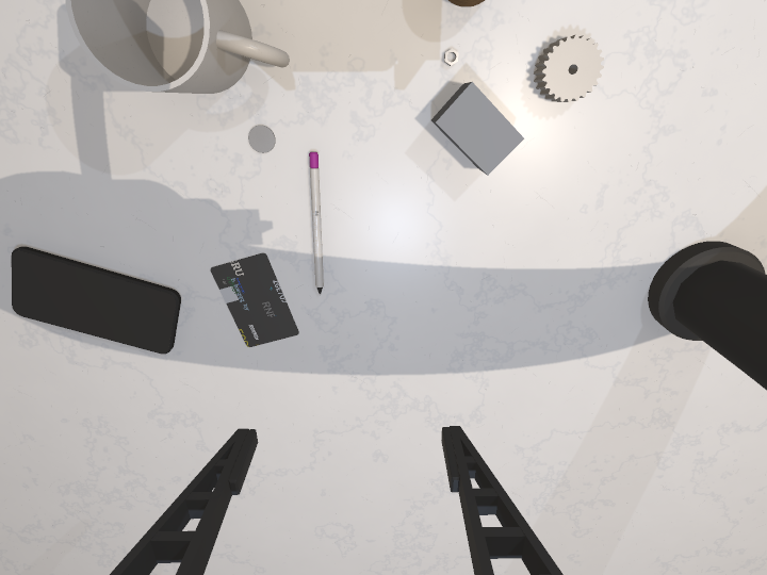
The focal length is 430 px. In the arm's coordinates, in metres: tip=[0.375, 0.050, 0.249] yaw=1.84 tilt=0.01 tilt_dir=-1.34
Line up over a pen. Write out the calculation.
Pen: at (316, 219)
Going straight down, the gripper lands at: (372, 215)
Error right in the picture: about -0.046 m
Error up in the picture: about -0.001 m
Picture right, in the arm's axes = (cos(yaw), sin(yaw)) = (cos(1.84), sin(1.84)) = (-0.266, 0.964)
Picture up, in the arm's axes = (-sin(yaw), cos(yaw)) = (-0.964, -0.266)
Move = error right * picture right + error up * picture up = -0.046 * (-0.266, 0.964) + (-0.001) * (-0.964, -0.266) = (0.013, -0.044) m
Goal = tip + move = (0.375, 0.050) + (0.013, -0.044) = (0.388, 0.006) m
Distance to move = sqrt(0.013^2 + (-0.044)^2) = 0.046 m
Lined up before moving (within 0.02 m)? 0.046 >= 0.02, so no
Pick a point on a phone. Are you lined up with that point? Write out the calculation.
Phone: at (94, 300)
Going straight down, the gripper lands at: (372, 215)
Error right in the picture: about -0.252 m
Error up in the picture: about -0.074 m
Picture right, in the arm's axes = (cos(yaw), sin(yaw)) = (cos(1.84), sin(1.84)) = (-0.266, 0.964)
Picture up, in the arm's axes = (-sin(yaw), cos(yaw)) = (-0.964, -0.266)
Move = error right * picture right + error up * picture up = -0.252 * (-0.266, 0.964) + (-0.074) * (-0.964, -0.266) = (0.138, -0.223) m
Goal = tip + move = (0.375, 0.050) + (0.138, -0.223) = (0.513, -0.173) m
Distance to move = sqrt(0.138^2 + (-0.223)^2) = 0.262 m
Lined up (within 0.02 m)? 0.262 >= 0.02, so no
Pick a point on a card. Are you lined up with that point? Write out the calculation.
Card: at (255, 299)
Going straight down, the gripper lands at: (372, 215)
Error right in the picture: about -0.108 m
Error up in the picture: about -0.077 m
Picture right, in the arm's axes = (cos(yaw), sin(yaw)) = (cos(1.84), sin(1.84)) = (-0.266, 0.964)
Picture up, in the arm's axes = (-sin(yaw), cos(yaw)) = (-0.964, -0.266)
Move = error right * picture right + error up * picture up = -0.108 * (-0.266, 0.964) + (-0.077) * (-0.964, -0.266) = (0.103, -0.084) m
Goal = tip + move = (0.375, 0.050) + (0.103, -0.084) = (0.478, -0.034) m
Distance to move = sqrt(0.103^2 + (-0.084)^2) = 0.133 m
Lined up (within 0.02 m)? 0.133 >= 0.02, so no
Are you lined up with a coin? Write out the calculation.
Coin: at (261, 138)
Going straight down, the gripper lands at: (372, 215)
Error right in the picture: about -0.085 m
Error up in the picture: about 0.063 m
Picture right, in the arm's axes = (cos(yaw), sin(yaw)) = (cos(1.84), sin(1.84)) = (-0.266, 0.964)
Picture up, in the arm's axes = (-sin(yaw), cos(yaw)) = (-0.964, -0.266)
Move = error right * picture right + error up * picture up = -0.085 * (-0.266, 0.964) + 0.063 * (-0.964, -0.266) = (-0.038, -0.099) m
Goal = tip + move = (0.375, 0.050) + (-0.038, -0.099) = (0.337, -0.049) m
Distance to move = sqrt((-0.038)^2 + (-0.099)^2) = 0.106 m
Lined up (within 0.02 m)? 0.106 >= 0.02, so no
